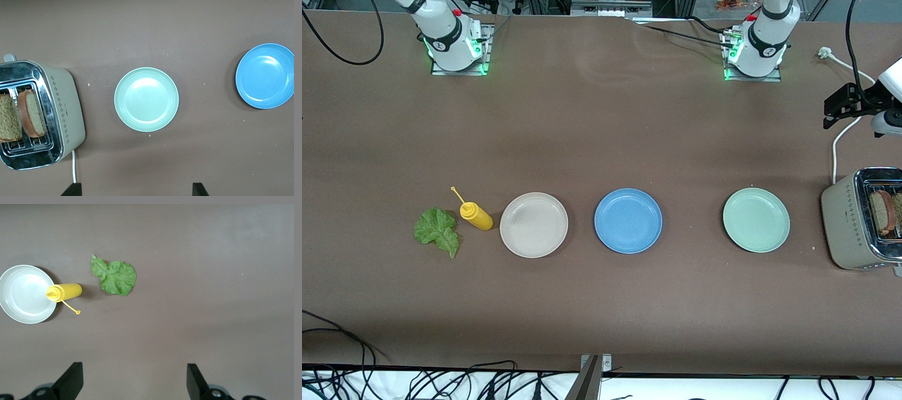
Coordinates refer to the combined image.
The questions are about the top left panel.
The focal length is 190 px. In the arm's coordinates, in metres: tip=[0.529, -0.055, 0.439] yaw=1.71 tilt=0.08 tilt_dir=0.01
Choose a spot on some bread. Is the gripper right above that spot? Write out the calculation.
Bread: pixel (30, 114)
Where the gripper would land: (148, 112)
Gap right in the image ≈ -0.241 m
Gap up in the image ≈ 0.034 m
Image right, in the arm's axes = (cos(yaw), sin(yaw)) = (cos(1.71), sin(1.71)) = (-0.139, 0.990)
Image up, in the arm's axes = (-sin(yaw), cos(yaw)) = (-0.990, -0.139)
Move = gap right * image right + gap up * image up = -0.241 * (-0.139, 0.990) + 0.034 * (-0.990, -0.139) = (0.000, -0.243) m
Goal = tip + move = (0.529, -0.055) + (0.000, -0.243) = (0.529, -0.298) m
Length of the move = sqrt(0.000^2 + (-0.243)^2) = 0.243 m
Lined up (within 0.02 m)? 0.243 >= 0.02, so no
